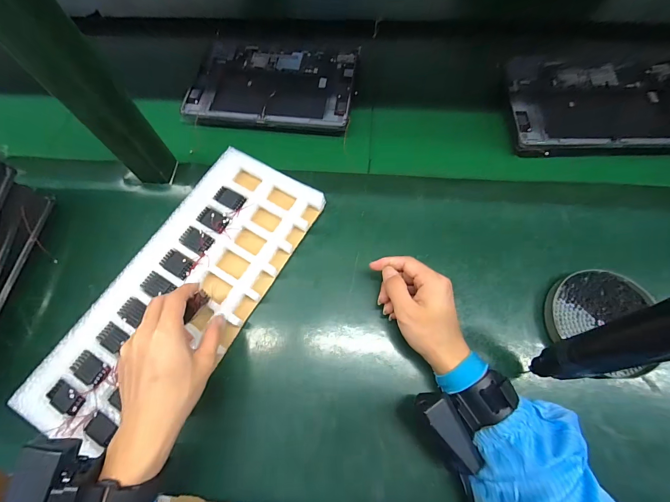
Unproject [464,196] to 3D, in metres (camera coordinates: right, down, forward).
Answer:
(0.175, -0.074, 0.423)

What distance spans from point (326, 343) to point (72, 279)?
379 mm

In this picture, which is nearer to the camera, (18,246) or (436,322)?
(436,322)

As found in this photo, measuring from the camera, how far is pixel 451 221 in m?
0.408

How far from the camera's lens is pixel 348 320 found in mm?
367

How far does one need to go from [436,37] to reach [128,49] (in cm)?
60.2

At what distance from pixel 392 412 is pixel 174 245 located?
0.320 metres

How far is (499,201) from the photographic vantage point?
419mm

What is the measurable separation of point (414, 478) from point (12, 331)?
0.491m

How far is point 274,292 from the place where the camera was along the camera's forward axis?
385 mm

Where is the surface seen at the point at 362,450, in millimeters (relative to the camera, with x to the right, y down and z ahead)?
(28, 204, 319)

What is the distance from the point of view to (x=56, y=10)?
26.7 centimetres

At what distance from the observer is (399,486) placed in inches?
12.03

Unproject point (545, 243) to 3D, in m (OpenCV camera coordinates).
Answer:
(0.262, -0.009, 0.389)

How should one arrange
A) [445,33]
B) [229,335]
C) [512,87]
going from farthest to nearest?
[445,33]
[512,87]
[229,335]

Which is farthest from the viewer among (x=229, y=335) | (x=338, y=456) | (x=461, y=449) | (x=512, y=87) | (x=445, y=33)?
(x=445, y=33)

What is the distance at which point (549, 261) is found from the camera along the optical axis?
383 millimetres

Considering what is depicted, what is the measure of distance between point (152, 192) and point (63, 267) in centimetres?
15.8

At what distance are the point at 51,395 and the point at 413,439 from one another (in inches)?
15.04

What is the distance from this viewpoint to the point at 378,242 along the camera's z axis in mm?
398

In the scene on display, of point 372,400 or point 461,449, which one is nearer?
point 461,449

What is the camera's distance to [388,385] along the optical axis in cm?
33.9

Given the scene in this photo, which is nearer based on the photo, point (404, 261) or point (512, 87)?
point (404, 261)
